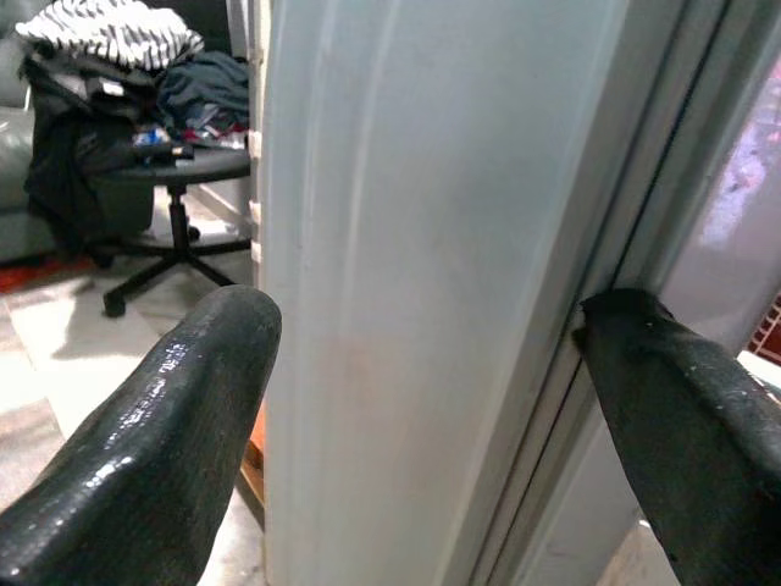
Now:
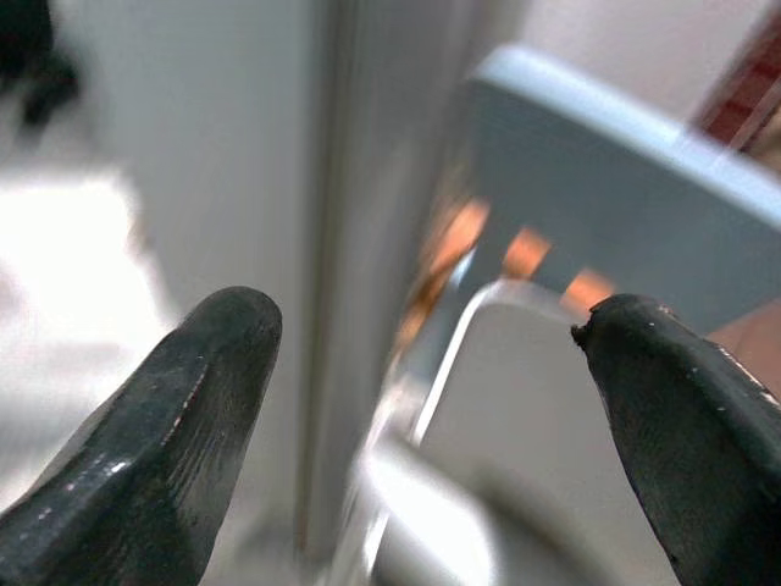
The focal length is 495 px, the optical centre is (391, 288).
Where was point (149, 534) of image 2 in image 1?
on the gripper
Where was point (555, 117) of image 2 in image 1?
hidden
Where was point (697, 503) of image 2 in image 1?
on the gripper
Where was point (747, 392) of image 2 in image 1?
on the gripper
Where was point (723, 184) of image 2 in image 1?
out of view
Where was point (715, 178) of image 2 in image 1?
out of view
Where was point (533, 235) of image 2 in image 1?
hidden
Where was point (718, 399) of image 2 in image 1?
on the gripper
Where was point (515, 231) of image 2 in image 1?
hidden
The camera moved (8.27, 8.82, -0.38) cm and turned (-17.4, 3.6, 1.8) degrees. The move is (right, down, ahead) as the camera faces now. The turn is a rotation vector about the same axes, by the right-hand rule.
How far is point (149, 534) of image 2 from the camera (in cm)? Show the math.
Match in image 1: it moves with the camera, so can't triangulate
Depth by eye ~ 5.7 cm
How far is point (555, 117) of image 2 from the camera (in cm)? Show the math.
Match in image 1: hidden, so can't triangulate
Depth by eye ~ 47.4 cm
